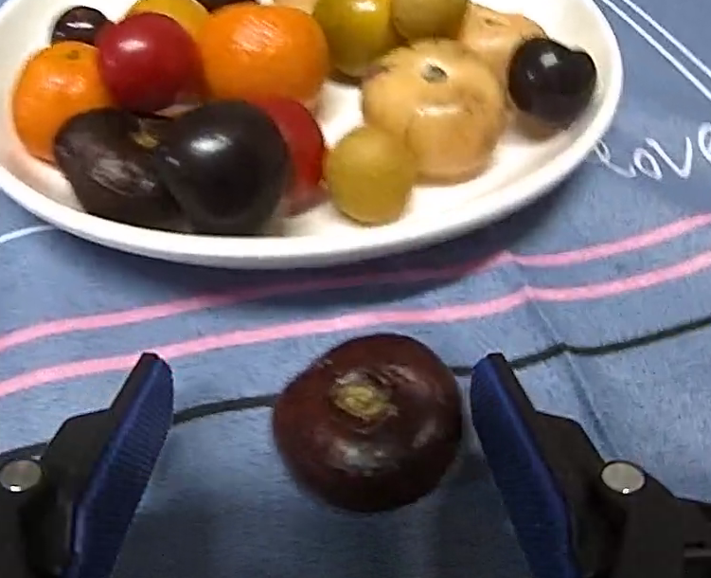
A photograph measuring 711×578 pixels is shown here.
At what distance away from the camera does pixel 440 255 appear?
0.171 meters

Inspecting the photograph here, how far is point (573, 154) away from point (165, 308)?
0.119 m

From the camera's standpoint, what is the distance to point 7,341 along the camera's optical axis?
144 mm

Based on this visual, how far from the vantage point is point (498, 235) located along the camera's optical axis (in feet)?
0.576

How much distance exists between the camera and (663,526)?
0.226ft

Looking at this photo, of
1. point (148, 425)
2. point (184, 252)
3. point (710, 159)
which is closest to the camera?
point (148, 425)

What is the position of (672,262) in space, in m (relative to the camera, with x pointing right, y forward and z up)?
(0.103, 0.169, 0.005)

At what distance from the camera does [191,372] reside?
5.71 inches

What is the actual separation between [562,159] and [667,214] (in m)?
0.064

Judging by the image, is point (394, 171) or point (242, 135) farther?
point (394, 171)

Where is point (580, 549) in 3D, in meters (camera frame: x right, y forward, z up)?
(0.031, 0.070, -0.036)

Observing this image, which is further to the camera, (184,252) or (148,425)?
(184,252)

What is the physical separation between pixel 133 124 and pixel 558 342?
132mm

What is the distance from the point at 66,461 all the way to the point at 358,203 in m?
0.100

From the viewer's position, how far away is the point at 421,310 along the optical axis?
15.9 cm

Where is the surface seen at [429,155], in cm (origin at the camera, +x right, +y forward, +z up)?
(2.1, 16.3, 3.8)

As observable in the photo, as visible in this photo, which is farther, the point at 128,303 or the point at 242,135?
the point at 128,303

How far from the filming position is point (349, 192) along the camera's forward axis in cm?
15.2

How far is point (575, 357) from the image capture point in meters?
0.151

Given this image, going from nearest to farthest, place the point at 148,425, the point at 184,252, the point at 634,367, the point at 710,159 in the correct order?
the point at 148,425 → the point at 184,252 → the point at 634,367 → the point at 710,159

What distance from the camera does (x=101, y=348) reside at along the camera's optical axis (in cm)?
14.6

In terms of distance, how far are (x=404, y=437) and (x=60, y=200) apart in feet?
0.377

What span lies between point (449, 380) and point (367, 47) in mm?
122
